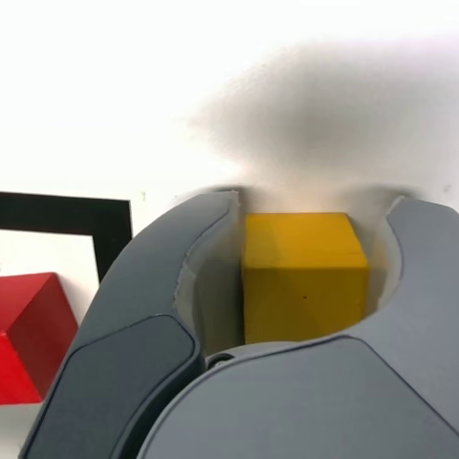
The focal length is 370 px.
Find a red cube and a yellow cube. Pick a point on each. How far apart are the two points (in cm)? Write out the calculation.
Red cube: at (1, 339), depth ≈ 13.8 cm
Yellow cube: at (305, 263), depth ≈ 12.1 cm
Difference across the image ≈ 11.4 cm
Depth difference = 13.8 - 12.1 = 1.7 cm
Total distance = sqrt(difference across the image^2 + depth difference^2) = sqrt(11.4^2 + 1.7^2) = 11.5 cm
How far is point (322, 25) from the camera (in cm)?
12.0
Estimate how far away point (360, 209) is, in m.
0.149
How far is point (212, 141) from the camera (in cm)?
13.9
